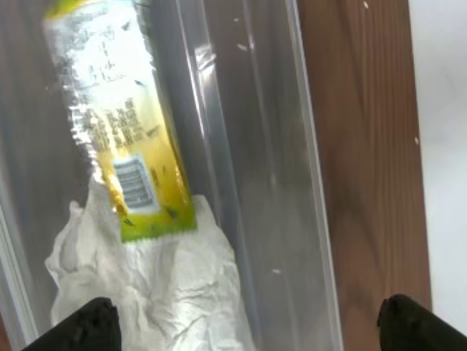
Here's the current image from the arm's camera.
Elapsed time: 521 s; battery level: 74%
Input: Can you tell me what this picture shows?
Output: A shiny yellow and green packet and a crumpled white tissue-like sheet lie in a clear plastic container on a wood-grain surface, with dark gripper tips at the bottom edge.
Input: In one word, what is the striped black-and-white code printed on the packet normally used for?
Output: Scanning
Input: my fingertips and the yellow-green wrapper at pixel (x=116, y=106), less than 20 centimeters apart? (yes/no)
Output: Yes
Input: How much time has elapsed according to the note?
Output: 521 seconds
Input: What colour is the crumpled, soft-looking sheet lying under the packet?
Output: The crumpled sheet is white.
